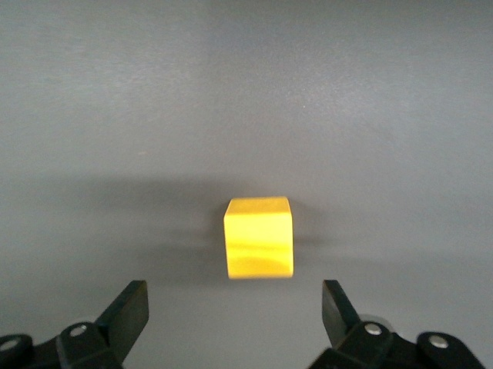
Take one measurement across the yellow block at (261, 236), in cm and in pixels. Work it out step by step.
True size ≈ 4.8 cm
Endpoints: (225, 238), (292, 236)
Size in the image = sqrt((292 - 225)^2 + (238 - 236)^2) = 67 px
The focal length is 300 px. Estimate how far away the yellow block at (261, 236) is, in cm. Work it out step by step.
Depth = focal length * true size / size in the image = 300 * 4.8 / 67 = 21.5 cm
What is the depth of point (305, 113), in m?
0.248
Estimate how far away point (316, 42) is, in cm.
23.7
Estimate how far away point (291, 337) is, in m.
0.287
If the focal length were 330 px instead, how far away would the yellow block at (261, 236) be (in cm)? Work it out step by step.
Depth = focal length * true size / size in the image = 330 * 4.8 / 67 = 23.6 cm
